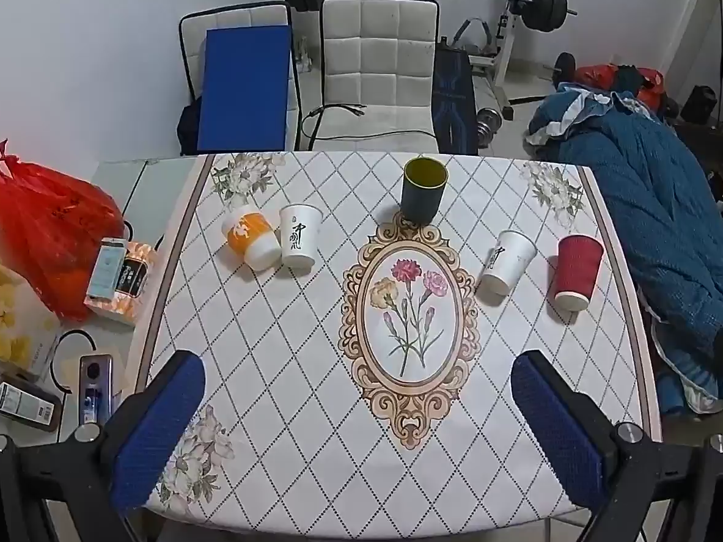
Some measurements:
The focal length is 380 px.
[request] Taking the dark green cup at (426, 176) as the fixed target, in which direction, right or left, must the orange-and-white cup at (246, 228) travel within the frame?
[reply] right
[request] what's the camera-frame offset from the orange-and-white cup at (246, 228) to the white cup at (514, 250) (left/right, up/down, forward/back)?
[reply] right: 0.411 meters / down: 0.034 meters / back: 0.014 meters
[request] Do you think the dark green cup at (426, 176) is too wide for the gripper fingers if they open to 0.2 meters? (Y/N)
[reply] N
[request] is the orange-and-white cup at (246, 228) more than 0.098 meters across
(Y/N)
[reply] N
